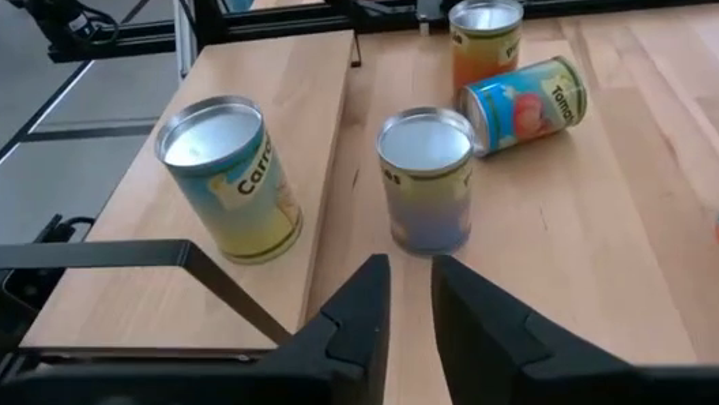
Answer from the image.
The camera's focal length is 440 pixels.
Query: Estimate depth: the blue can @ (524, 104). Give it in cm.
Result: Approx. 37.7 centimeters.
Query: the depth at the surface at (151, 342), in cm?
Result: Approx. 29.2 centimeters.
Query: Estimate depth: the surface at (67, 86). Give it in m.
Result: Approx. 2.395 meters.
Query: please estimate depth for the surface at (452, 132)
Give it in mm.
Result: Approx. 307 millimeters.
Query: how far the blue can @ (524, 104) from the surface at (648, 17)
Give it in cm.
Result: Approx. 31.1 centimeters.
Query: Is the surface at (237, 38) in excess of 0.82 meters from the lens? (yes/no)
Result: No.
